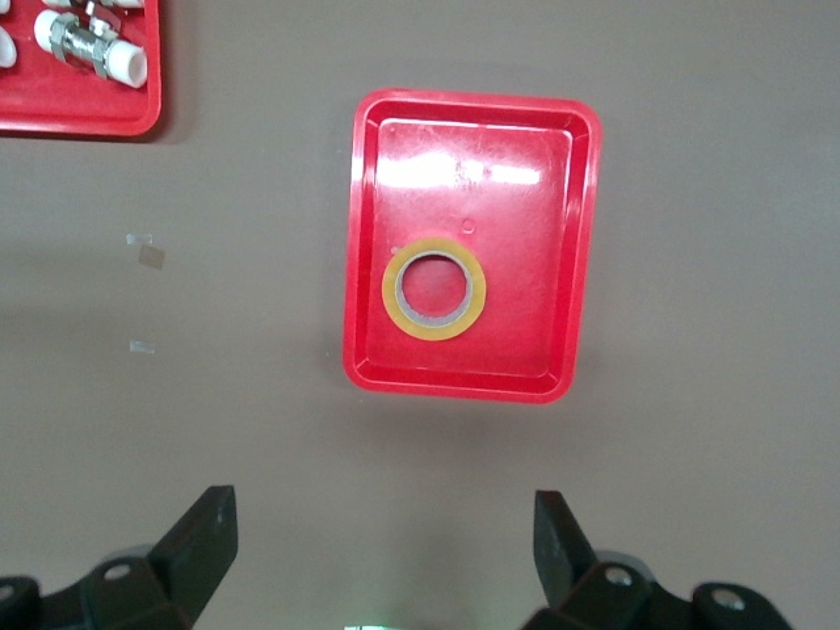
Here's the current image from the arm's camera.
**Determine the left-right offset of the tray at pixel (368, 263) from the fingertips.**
left: 1.9 inches

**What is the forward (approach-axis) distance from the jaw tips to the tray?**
17.0 inches

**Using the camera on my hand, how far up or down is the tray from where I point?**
up: 2.8 inches

